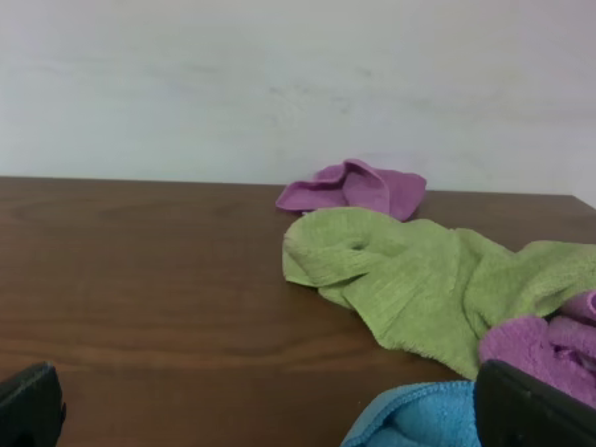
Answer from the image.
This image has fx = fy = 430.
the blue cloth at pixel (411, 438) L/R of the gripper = Right.
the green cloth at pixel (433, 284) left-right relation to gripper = Right.
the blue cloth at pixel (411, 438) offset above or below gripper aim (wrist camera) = Down 114 mm.
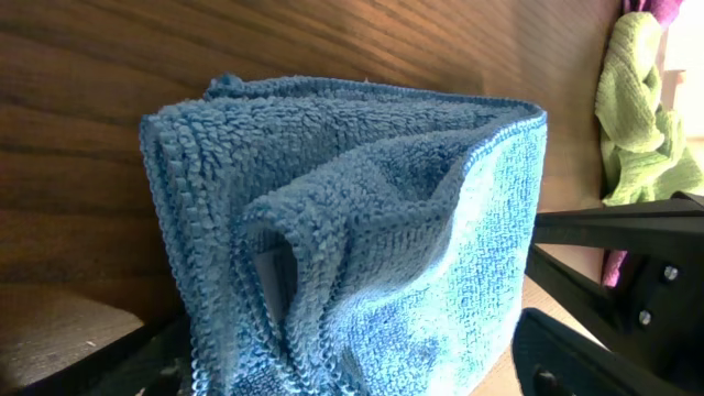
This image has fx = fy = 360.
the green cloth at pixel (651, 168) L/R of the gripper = Right.
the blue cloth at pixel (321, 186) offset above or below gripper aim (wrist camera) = Up 40 mm.
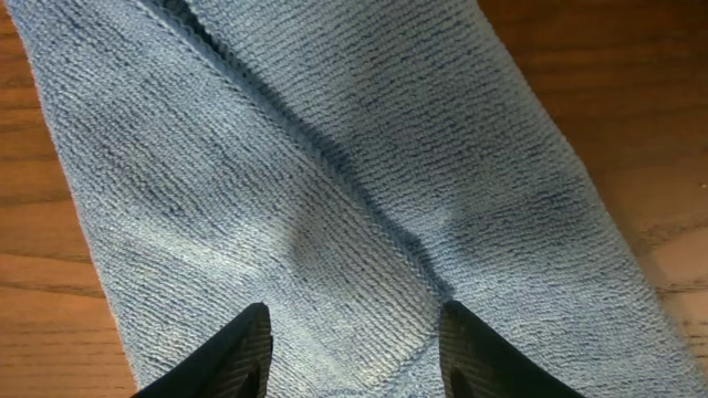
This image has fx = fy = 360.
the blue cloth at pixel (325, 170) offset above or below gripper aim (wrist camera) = Up 33 mm.
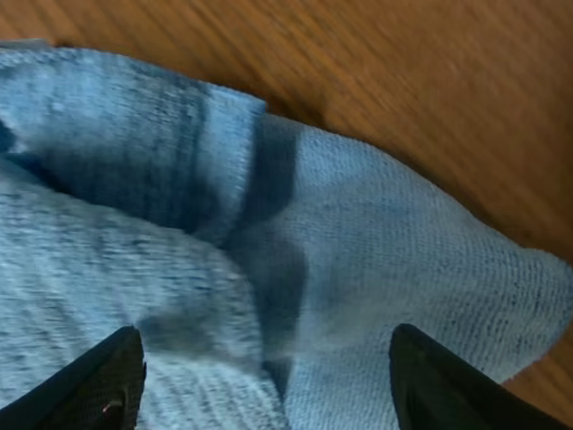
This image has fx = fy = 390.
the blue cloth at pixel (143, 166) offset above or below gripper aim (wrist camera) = Up 33 mm.
